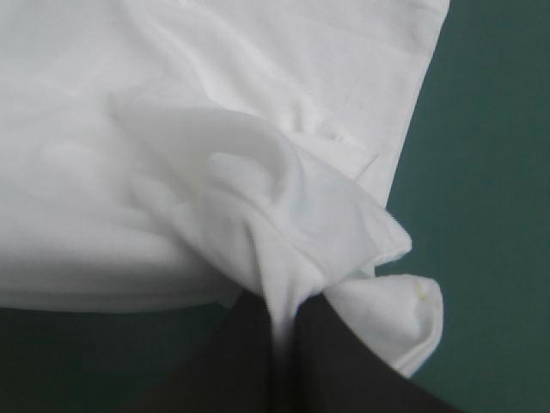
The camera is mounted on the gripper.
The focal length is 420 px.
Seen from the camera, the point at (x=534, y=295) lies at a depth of 26.7 centimetres.
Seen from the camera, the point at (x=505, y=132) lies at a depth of 27.6 centimetres.
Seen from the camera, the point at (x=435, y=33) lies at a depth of 27.7 centimetres.
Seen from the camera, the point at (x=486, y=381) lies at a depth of 25.8 centimetres.
